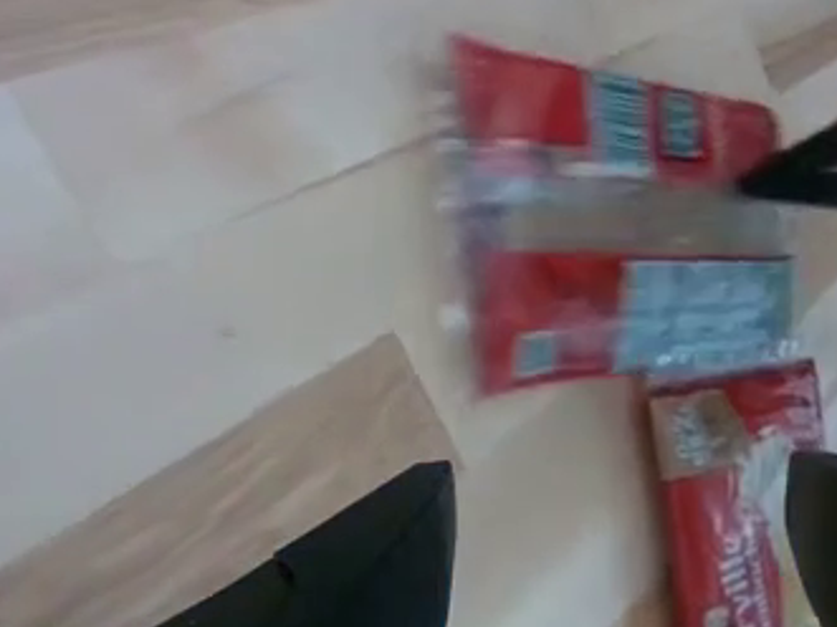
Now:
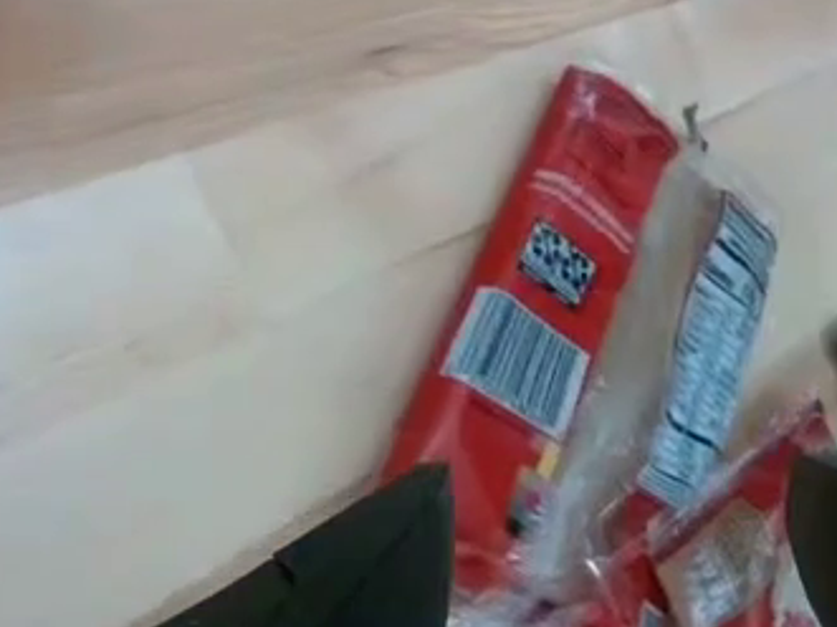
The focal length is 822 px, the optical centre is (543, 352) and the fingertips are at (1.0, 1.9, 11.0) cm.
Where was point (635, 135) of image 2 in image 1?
[539, 92]
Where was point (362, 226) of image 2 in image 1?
[233, 162]
